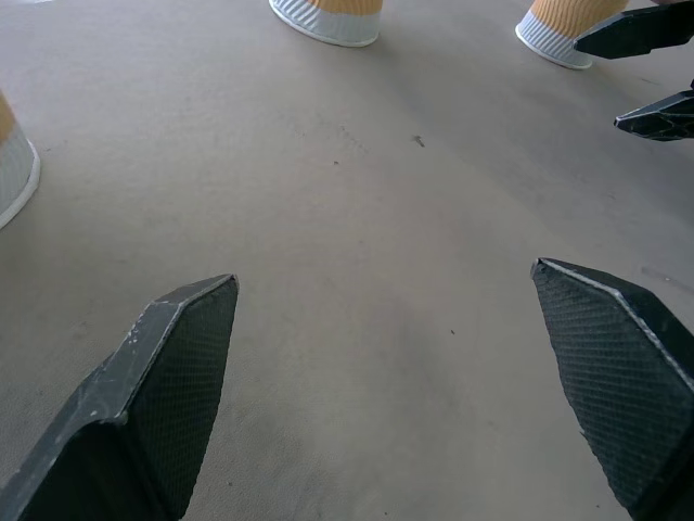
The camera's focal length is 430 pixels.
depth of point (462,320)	6.0 inches.
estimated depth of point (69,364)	4.2 inches.
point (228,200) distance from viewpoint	6.1 inches.
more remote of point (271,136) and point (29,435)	Point (271,136).
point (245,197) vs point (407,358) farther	Point (245,197).
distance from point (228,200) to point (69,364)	2.9 inches.
